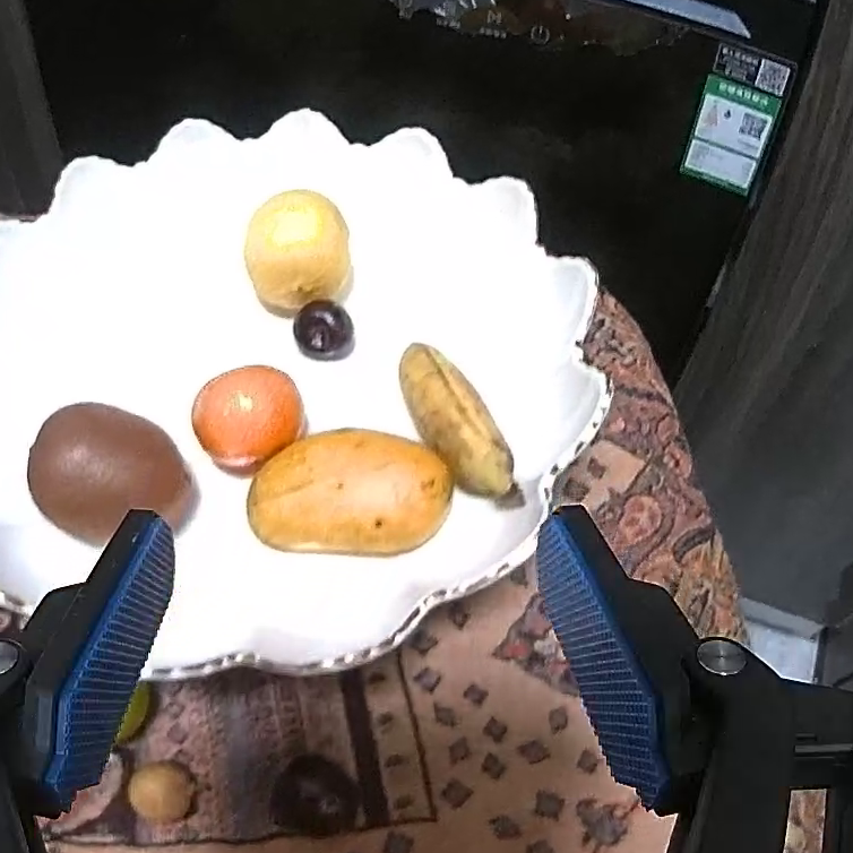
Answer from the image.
required jaw opening for the yellow round fruit at pixel (296, 247): 5.0 cm
Euclidean distance the dark plum at pixel (321, 328) to the yellow round fruit at pixel (296, 247): 3.9 cm
